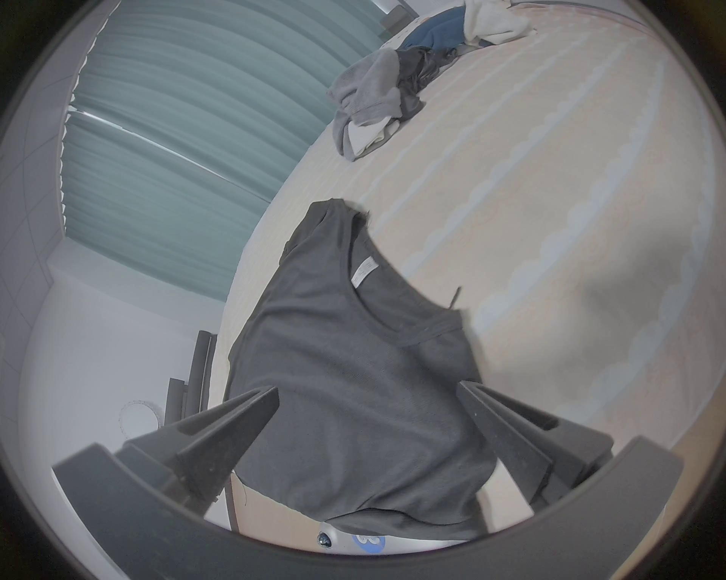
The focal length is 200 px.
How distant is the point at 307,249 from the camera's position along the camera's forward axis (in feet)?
1.069

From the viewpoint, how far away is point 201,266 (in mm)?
1834

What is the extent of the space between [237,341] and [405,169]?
1.990 feet

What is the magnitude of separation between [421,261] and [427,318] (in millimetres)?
52

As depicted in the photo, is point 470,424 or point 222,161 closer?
point 470,424

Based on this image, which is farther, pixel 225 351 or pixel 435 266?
pixel 225 351

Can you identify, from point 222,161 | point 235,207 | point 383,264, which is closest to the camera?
point 383,264

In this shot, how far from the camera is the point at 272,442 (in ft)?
0.751

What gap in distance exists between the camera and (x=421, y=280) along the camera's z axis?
158 mm

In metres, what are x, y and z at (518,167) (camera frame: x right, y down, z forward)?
(0.126, -0.099, 0.115)

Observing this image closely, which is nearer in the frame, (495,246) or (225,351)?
(495,246)

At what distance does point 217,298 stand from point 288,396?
2760 mm

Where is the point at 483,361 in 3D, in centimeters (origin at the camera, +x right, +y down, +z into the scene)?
(7.3, 4.3, 10.3)

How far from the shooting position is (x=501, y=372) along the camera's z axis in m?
0.093

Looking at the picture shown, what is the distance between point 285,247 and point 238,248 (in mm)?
1806

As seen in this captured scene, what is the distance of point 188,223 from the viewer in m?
1.428

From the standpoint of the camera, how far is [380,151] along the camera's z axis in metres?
0.293

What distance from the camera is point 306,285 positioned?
29.0 cm

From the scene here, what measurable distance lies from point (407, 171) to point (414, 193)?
4.8 centimetres

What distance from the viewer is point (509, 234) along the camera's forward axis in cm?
11.3

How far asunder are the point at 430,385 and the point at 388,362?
0.129ft

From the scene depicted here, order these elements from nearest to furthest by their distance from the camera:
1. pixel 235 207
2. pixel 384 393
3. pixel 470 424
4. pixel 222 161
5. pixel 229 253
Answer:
pixel 470 424 < pixel 384 393 < pixel 222 161 < pixel 235 207 < pixel 229 253

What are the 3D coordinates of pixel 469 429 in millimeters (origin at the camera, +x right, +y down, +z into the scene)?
(61, 80, 89)
